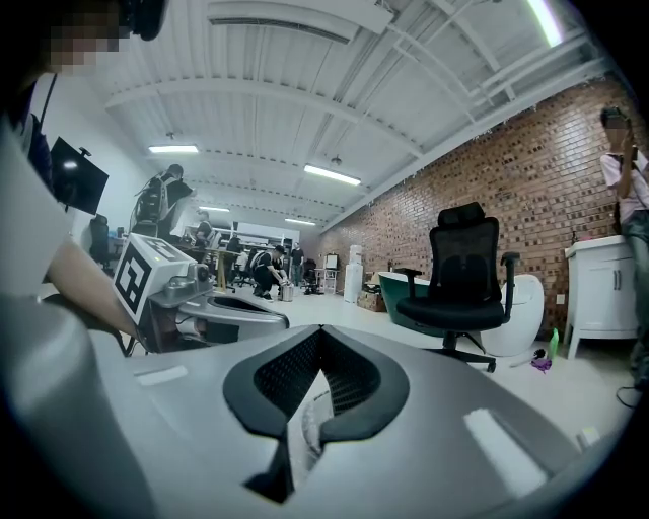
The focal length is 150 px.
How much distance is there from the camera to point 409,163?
2.596m

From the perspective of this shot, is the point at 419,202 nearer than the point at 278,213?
Yes

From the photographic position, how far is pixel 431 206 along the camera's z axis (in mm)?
2025

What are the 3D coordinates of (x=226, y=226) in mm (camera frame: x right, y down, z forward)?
(-3691, -1075, 5259)

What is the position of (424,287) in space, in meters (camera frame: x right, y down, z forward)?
(1.039, 0.337, 1.383)

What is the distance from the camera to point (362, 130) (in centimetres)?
209.3

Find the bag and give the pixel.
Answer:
(303,438)

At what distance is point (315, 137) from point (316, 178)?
118.3cm

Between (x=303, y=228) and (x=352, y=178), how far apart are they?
12.120 ft

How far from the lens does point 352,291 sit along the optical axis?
10.590 feet

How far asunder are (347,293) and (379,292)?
103.0 centimetres

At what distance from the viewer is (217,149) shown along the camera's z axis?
2541 millimetres

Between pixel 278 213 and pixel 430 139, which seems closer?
pixel 430 139

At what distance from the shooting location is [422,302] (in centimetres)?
70.8

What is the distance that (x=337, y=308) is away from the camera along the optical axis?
2561 millimetres

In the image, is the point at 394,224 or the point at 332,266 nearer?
the point at 394,224

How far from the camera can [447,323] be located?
48.6cm

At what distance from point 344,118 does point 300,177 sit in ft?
6.708
